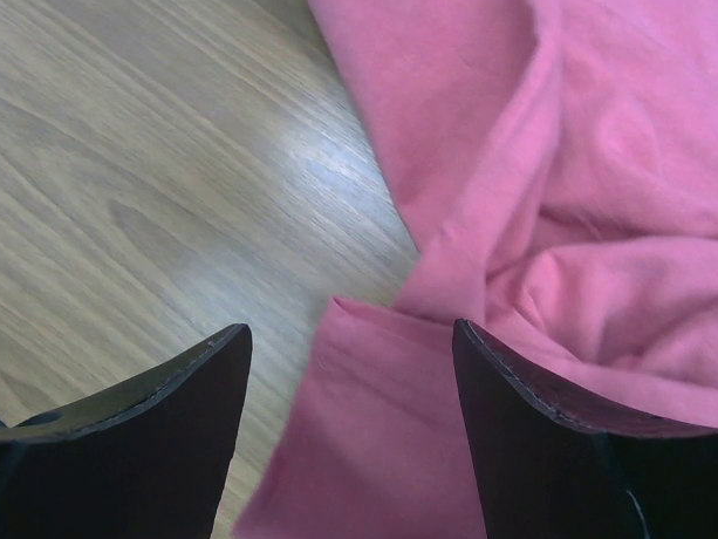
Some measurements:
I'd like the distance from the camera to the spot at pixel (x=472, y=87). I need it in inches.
7.2 in from the camera.
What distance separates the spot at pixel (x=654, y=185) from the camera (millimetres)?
Maybe 158 mm.
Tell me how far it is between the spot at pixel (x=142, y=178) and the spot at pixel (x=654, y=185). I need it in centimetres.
Around 20.8 cm.
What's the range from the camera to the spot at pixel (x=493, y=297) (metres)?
Looks like 0.174 m.
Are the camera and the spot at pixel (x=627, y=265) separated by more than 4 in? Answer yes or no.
yes
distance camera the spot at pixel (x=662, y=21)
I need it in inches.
The camera is 7.4 in from the spot at pixel (x=662, y=21).
